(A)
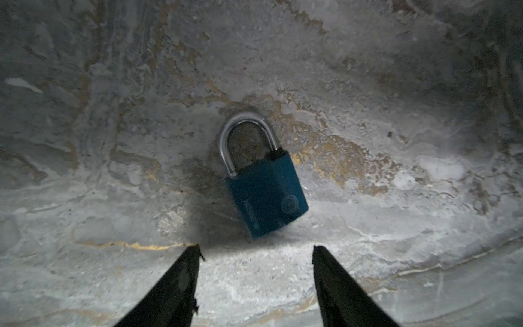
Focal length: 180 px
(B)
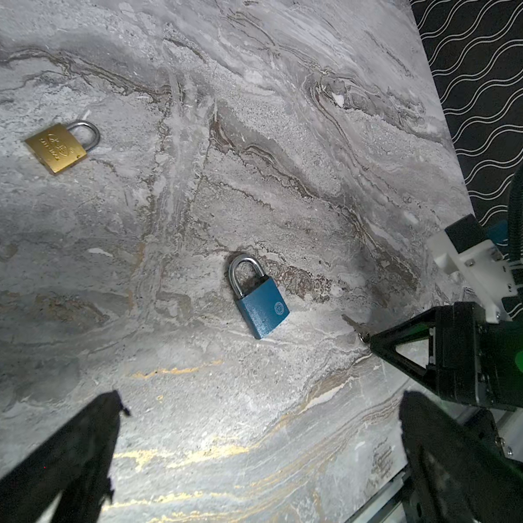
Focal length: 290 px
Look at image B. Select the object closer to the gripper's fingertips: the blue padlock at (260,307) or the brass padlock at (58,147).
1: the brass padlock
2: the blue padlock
2
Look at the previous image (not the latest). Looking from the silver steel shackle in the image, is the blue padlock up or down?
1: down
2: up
1
